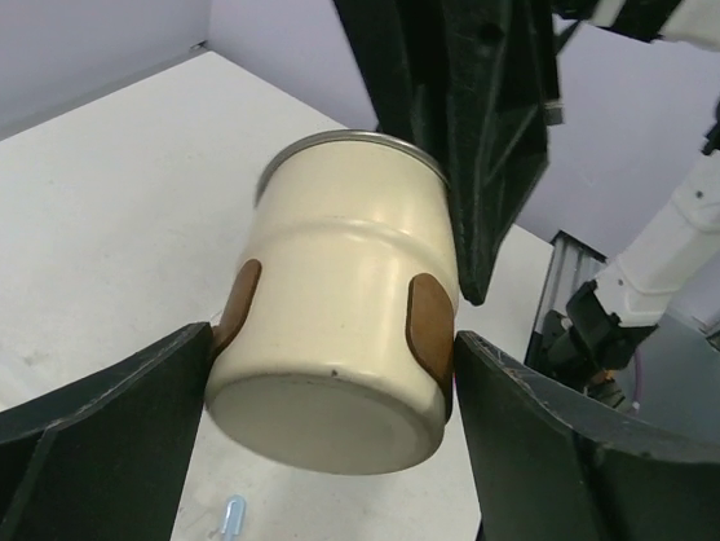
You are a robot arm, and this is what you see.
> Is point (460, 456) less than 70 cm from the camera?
Yes.
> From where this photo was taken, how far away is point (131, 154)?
About 67.1 cm.
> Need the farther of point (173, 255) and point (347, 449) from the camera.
Farther: point (173, 255)
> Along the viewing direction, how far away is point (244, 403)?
Its depth is about 12.6 cm.
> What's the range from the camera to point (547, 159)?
Estimated at 20.1 cm.
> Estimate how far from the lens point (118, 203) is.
60.9 cm from the camera.
